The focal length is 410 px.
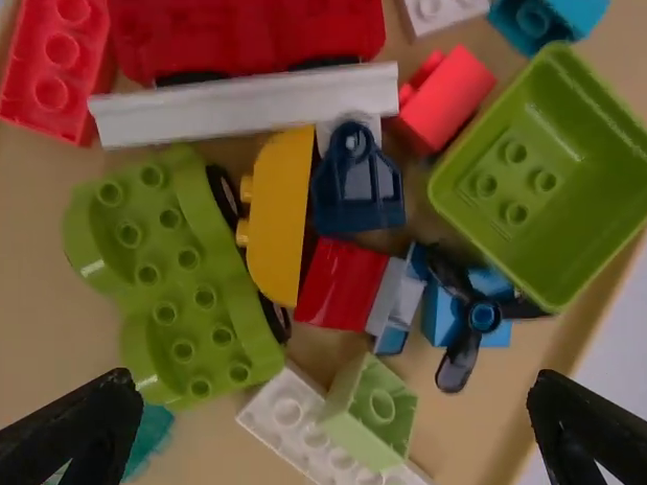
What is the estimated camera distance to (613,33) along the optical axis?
0.170m

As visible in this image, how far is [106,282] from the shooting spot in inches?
6.08

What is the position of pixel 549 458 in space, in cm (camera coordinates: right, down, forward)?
(4.9, 4.6, 8.6)

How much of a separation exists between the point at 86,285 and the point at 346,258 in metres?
0.117

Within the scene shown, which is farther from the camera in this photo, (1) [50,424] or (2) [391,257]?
(2) [391,257]

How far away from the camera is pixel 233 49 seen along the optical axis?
0.141 m

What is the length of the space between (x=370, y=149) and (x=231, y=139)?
6.4cm

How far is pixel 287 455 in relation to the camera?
0.574ft

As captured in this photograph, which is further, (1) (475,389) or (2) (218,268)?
(1) (475,389)

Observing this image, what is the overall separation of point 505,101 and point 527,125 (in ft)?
0.090

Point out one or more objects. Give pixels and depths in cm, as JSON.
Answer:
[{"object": "green box", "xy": [541, 172], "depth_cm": 15.5}, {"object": "rounded yellow block", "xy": [280, 215], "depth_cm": 14.5}, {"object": "white plank", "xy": [244, 101], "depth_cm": 13.4}]

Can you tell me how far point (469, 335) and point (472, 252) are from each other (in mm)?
37

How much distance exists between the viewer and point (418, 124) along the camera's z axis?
0.469 feet

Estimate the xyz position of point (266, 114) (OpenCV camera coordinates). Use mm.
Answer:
(-19, -42, 135)

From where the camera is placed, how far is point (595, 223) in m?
0.145

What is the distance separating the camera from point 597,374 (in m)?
0.190

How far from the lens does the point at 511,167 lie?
0.516 ft

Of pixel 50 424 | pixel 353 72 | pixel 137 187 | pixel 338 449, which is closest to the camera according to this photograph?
pixel 50 424
